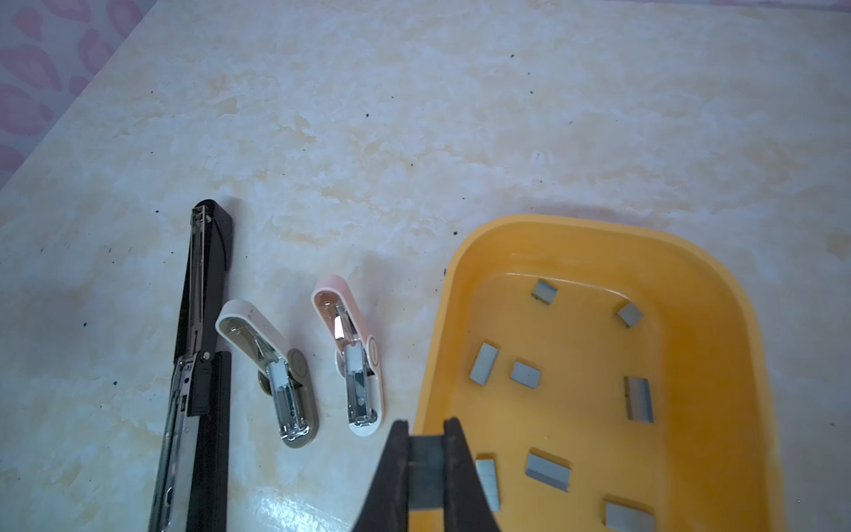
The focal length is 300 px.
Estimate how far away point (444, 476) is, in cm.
7.5
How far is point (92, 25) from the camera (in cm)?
48.8
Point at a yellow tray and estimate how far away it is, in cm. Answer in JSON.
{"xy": [692, 468], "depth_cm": 17.6}
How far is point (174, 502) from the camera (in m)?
0.20
